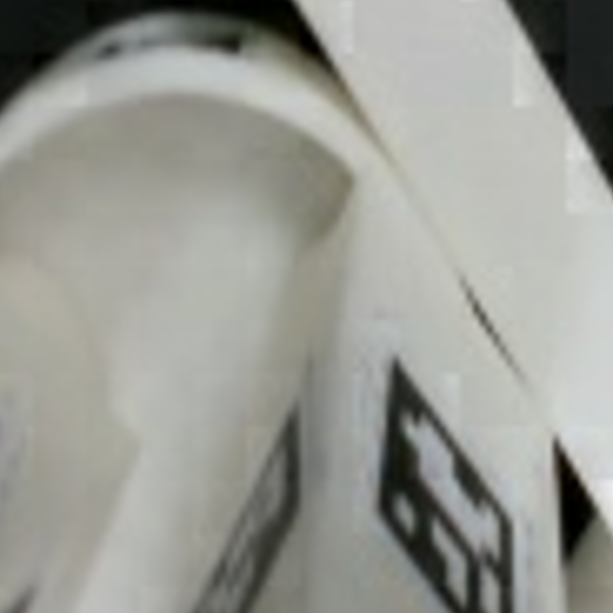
Estimate, in the real 3D scene, the distance from the spot at pixel <263, 136> to the spot at pixel <343, 229>.
Looks like 2.2 centimeters.
Report the depth value at the spot at pixel <49, 43>.
Looks like 17.3 centimeters.
How far apart, point to point, are the spot at pixel <409, 36> and the spot at pixel <49, 43>?
I get 6.1 centimeters.
i need the depth for the spot at pixel <343, 229>
Looks like 14.7 centimeters.
